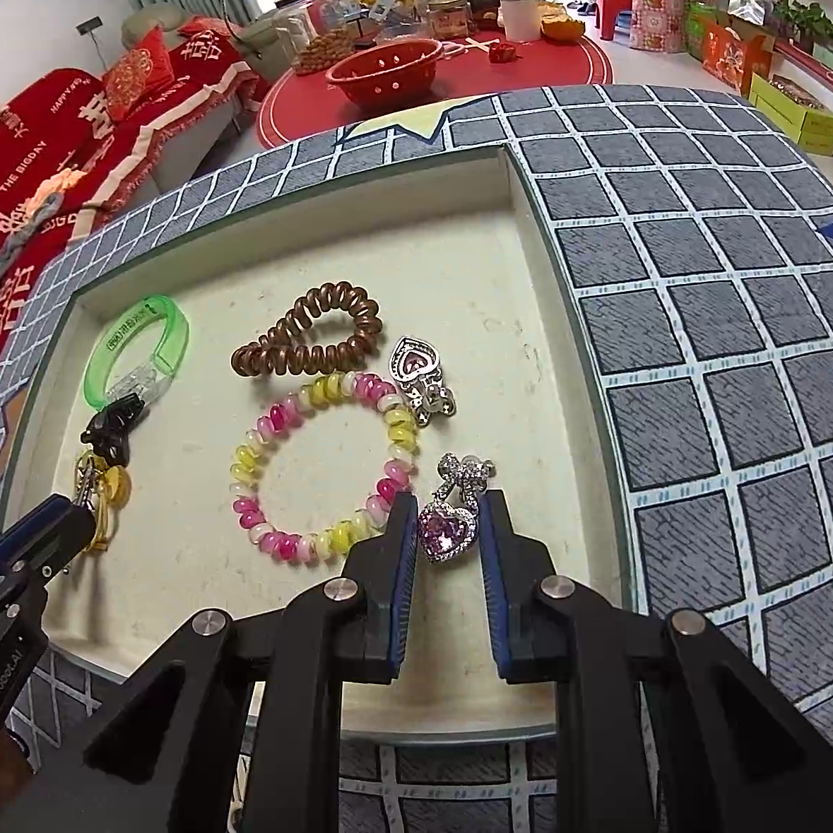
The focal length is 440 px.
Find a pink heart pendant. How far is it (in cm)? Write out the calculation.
Location: (450, 531)
Endpoints: (437, 564), (468, 455)
Size in pixels = √((468 - 437)² + (564 - 455)²) = 113 px
Real size ≈ 3.5 cm
Distance from the camera = focal length × real size / size in pixels = 440 × 3.5 / 113 = 13.6 cm
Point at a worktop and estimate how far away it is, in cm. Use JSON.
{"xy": [740, 339], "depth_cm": 14.3}
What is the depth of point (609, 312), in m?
0.160
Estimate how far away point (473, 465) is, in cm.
13.4
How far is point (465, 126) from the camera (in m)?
0.249
